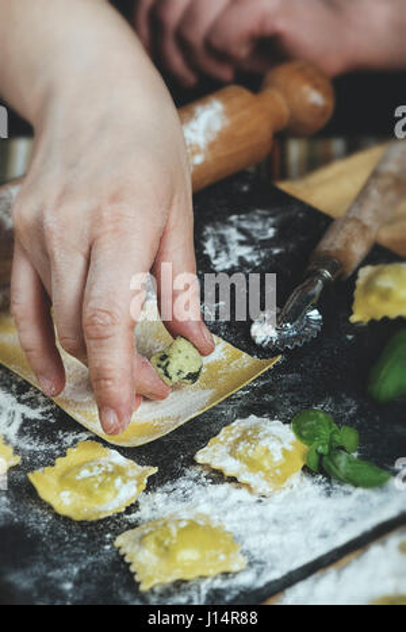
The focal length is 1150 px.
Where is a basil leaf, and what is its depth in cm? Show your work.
Position in the image: (353, 470)
Edge pixels: (322, 460), (387, 481)
Apparent span = √((387 - 322)² + (481 - 460)²) = 68 px
Physical span ≈ 2.8 cm
Distance from the camera = focal length × physical span / apparent span = 1150 × 2.8 / 68 = 47.4 cm
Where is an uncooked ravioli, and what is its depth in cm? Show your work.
Position in the image: (179, 550)
Edge pixels: (121, 551), (238, 550)
Apparent span = √((238 - 121)² + (551 - 550)²) = 117 px
Physical span ≈ 4.5 cm
Distance from the camera = focal length × physical span / apparent span = 1150 × 4.5 / 117 = 44.2 cm
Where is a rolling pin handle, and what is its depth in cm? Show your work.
Position in the image: (298, 98)
Edge pixels: (278, 66), (320, 129)
Apparent span = √((320 - 278)² + (129 - 66)²) = 76 px
Physical span ≈ 4.6 cm
Distance from the camera = focal length × physical span / apparent span = 1150 × 4.6 / 76 = 69.6 cm
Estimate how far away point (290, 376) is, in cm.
52.8
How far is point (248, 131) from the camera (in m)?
0.681
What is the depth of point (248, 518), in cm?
45.7
